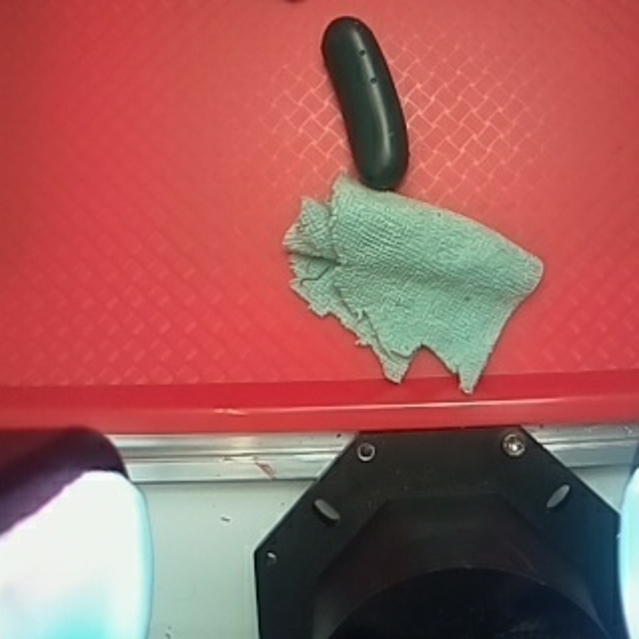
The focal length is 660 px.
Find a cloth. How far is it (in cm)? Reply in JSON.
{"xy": [413, 275], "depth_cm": 26.6}
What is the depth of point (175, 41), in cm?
29.2
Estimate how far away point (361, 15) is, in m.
0.290
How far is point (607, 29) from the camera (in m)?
0.286
